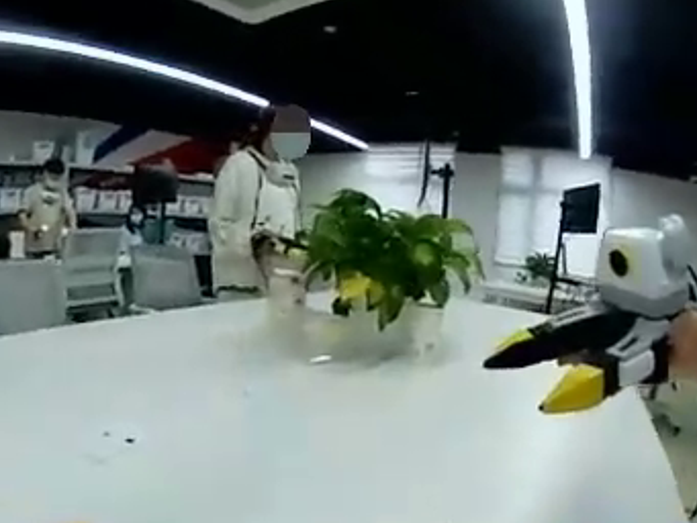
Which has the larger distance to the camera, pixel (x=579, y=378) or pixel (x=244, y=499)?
pixel (x=244, y=499)
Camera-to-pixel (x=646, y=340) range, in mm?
270
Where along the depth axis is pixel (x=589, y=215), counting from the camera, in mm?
2778
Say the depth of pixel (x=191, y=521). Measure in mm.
280
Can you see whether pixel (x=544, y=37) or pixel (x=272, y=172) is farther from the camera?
pixel (x=544, y=37)
